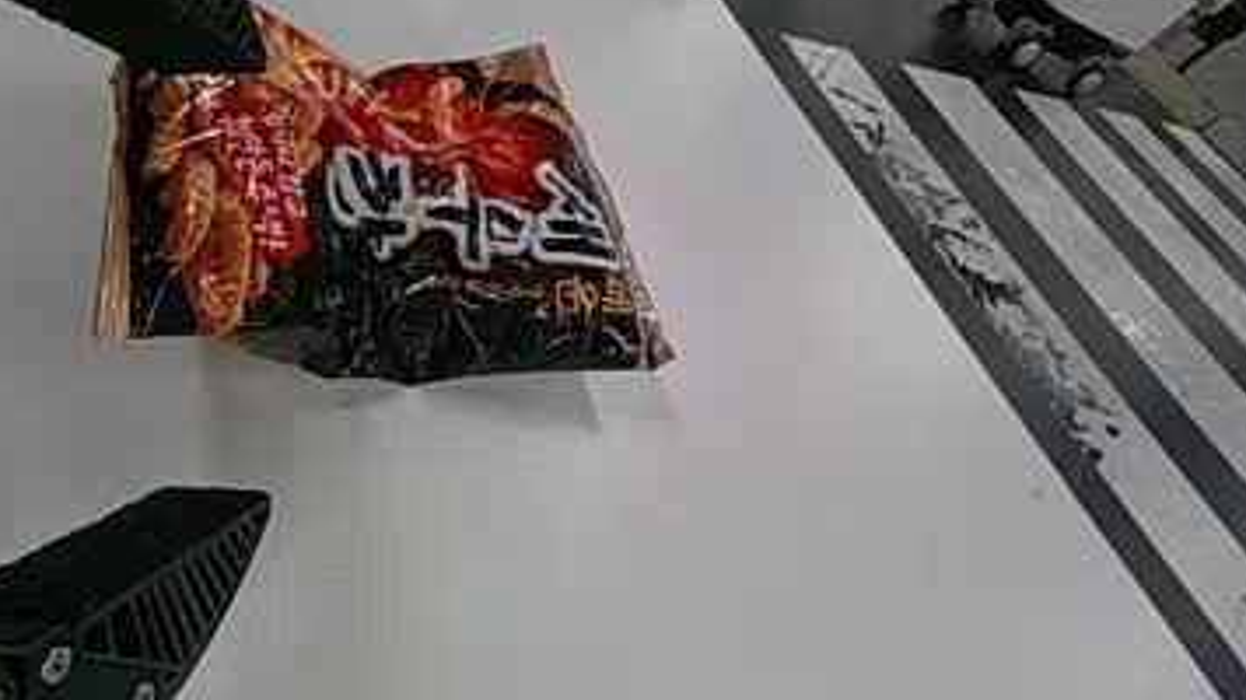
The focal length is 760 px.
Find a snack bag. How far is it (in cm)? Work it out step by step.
Location: (365, 222)
Edges: (115, 178), (617, 221)
Size in pixels = √((617 - 115)² + (221 - 178)²) = 504 px
Real size ≈ 17.0 cm
Depth = focal length × real size / size in pixels = 760 × 17.0 / 504 = 25.6 cm
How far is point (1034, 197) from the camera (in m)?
2.845
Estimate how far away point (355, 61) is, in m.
0.368
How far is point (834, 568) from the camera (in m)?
0.310
